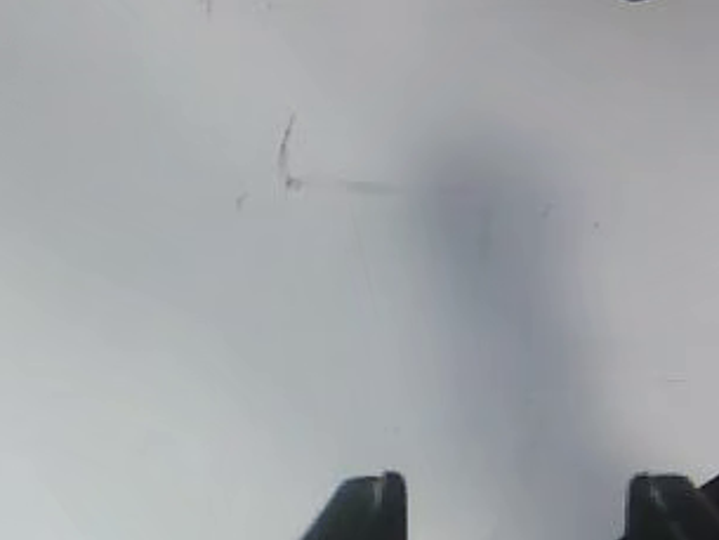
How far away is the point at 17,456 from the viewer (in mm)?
359

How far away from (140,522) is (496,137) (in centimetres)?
16.2

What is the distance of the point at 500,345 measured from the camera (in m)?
0.37

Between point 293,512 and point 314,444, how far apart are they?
22 mm

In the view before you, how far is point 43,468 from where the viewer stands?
0.36 m

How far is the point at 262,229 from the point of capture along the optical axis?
365 millimetres

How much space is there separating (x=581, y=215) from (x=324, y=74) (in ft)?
0.31

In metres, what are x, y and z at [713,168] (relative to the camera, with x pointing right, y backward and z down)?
(0.119, -0.380, -0.034)

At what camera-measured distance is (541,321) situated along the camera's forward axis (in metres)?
0.38

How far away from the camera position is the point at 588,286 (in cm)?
37.6

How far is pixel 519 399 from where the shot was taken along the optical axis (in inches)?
14.74

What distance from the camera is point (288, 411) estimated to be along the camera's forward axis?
0.37 metres

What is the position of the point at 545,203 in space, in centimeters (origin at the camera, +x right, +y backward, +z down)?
(6.1, -37.4, -2.2)

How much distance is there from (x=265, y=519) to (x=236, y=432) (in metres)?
0.03

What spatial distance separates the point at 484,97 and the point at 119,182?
11.6 cm

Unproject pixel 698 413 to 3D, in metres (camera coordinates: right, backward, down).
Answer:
(0.114, -0.381, 0.049)

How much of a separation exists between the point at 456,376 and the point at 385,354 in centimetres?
2.4

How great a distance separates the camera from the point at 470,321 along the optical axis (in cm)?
37.2
